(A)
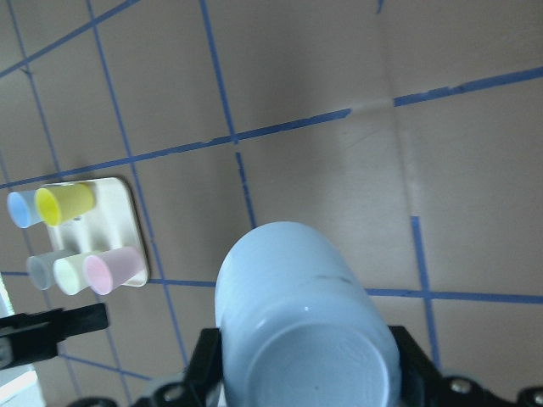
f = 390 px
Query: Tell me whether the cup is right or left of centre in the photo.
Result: left
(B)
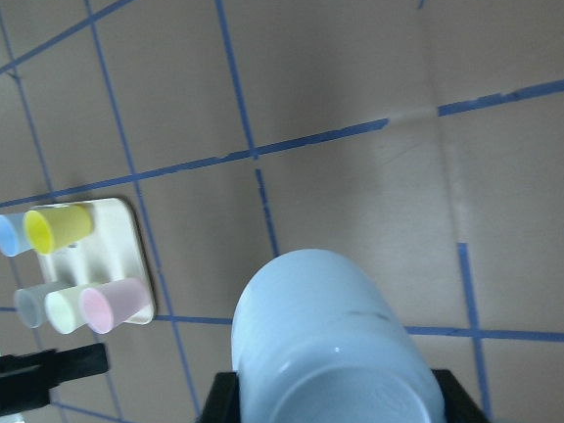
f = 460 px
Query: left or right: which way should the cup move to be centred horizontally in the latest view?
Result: right
